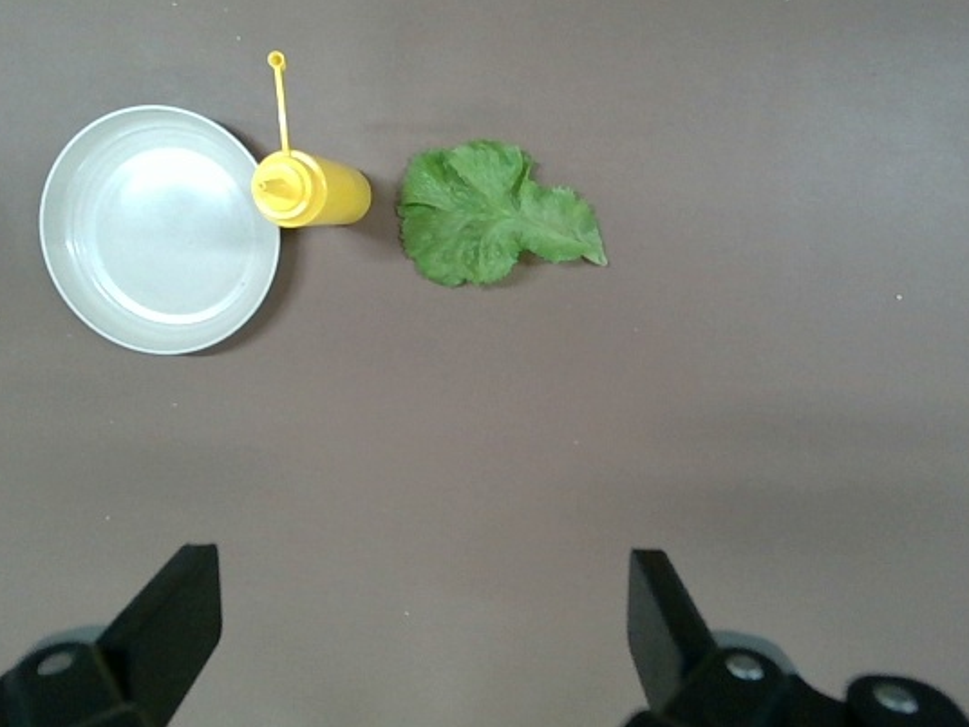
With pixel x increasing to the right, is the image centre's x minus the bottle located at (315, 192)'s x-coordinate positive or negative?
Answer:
Positive
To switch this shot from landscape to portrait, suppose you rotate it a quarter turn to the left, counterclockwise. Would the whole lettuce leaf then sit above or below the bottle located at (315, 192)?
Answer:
Above
